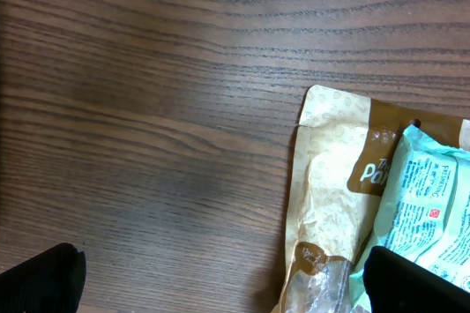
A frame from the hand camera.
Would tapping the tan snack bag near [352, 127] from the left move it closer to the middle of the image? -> No
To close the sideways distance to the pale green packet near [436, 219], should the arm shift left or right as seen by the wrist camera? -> Right
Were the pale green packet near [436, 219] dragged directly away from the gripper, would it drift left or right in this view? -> Right
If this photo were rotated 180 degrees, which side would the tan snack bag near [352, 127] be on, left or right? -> Left
